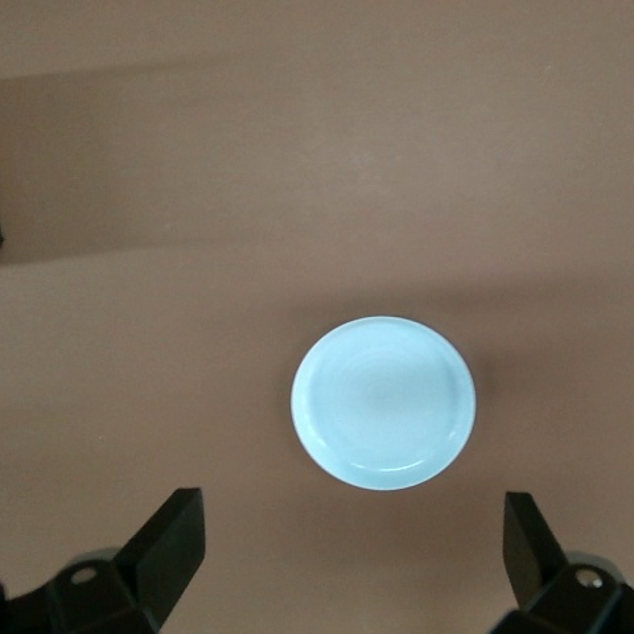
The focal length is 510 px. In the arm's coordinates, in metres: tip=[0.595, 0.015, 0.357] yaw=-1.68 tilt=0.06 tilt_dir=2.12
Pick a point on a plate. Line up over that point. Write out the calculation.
Plate: at (382, 403)
Where the gripper would land: (394, 325)
Gap right in the image: about -0.014 m
Gap up in the image: about -0.084 m
Image right, in the arm's axes = (cos(yaw), sin(yaw)) = (cos(-1.68), sin(-1.68)) = (-0.109, -0.994)
Image up, in the arm's axes = (-sin(yaw), cos(yaw)) = (0.994, -0.109)
Move = gap right * image right + gap up * image up = -0.014 * (-0.109, -0.994) + (-0.084) * (0.994, -0.109) = (-0.082, 0.023) m
Target = tip + move = (0.595, 0.015) + (-0.082, 0.023) = (0.513, 0.038) m
Length of the move = sqrt((-0.082)^2 + 0.023^2) = 0.085 m
Lined up to begin with (within 0.02 m)? 0.085 >= 0.02, so no
